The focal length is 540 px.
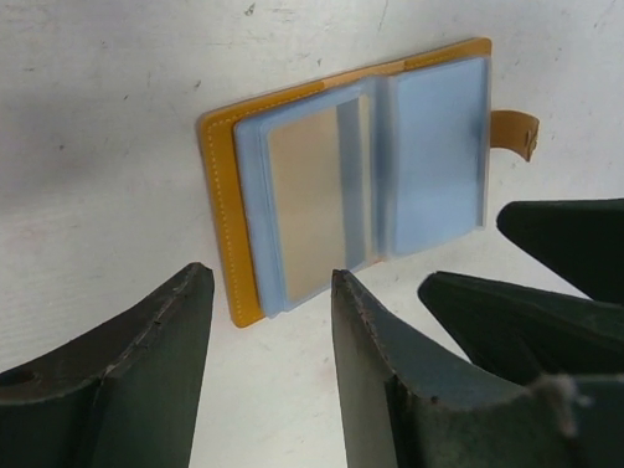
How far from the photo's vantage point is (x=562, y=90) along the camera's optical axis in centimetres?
33.1

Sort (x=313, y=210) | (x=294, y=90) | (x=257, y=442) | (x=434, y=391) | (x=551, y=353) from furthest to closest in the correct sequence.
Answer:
1. (x=257, y=442)
2. (x=313, y=210)
3. (x=294, y=90)
4. (x=551, y=353)
5. (x=434, y=391)

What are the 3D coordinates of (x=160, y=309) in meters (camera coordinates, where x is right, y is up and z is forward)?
(-0.030, -0.015, 0.106)

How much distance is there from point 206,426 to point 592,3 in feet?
1.046

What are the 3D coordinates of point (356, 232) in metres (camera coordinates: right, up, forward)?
(0.022, 0.001, 0.264)

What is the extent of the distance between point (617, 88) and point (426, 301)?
26.8 cm

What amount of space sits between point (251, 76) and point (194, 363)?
4.78 inches

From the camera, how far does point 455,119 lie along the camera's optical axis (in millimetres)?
264

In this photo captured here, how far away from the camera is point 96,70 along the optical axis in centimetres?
17.2

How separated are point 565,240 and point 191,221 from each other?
14.8 cm

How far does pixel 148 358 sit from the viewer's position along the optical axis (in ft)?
0.280

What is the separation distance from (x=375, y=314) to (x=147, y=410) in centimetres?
4.6

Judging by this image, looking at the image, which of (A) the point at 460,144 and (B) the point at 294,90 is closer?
(B) the point at 294,90

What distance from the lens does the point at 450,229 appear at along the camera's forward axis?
0.958 feet

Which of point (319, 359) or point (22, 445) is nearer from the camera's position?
point (22, 445)

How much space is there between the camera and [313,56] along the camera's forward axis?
21.8 centimetres

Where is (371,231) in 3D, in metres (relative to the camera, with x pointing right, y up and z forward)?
(0.029, 0.001, 0.269)

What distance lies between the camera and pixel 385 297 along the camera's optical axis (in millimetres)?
312

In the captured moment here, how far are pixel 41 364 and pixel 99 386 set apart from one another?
0.016 metres

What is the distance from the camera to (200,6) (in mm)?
183

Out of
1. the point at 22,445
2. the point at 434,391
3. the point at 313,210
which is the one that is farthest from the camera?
the point at 313,210

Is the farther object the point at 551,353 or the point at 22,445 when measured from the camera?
the point at 551,353

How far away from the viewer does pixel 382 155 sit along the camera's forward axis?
25.3cm
